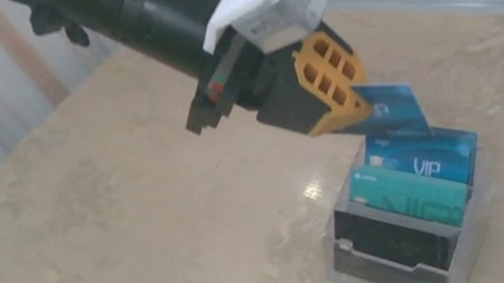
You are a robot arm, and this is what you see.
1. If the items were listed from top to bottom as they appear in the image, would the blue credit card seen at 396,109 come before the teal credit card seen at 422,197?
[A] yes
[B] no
A
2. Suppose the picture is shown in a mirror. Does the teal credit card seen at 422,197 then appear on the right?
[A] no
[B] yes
A
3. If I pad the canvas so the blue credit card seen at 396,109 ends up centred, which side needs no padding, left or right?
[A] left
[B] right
A
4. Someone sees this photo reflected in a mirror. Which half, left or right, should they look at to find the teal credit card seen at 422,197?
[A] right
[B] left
B
